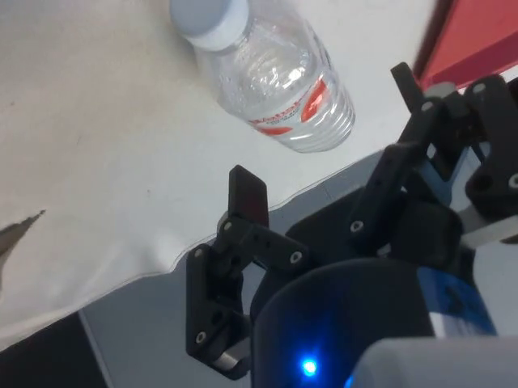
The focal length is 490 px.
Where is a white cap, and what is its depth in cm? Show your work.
Location: (213, 24)
Edges: (175, 25), (246, 25)
Apparent size = 246 - 175 = 71 px
True size ≈ 3.1 cm
Depth = focal length · true size / apparent size = 490 · 3.1 / 71 = 21.4 cm
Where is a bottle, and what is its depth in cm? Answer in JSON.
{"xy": [265, 65], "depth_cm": 24.6}
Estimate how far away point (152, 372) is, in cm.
125.8
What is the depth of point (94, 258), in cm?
60.0
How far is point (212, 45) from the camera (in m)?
0.22
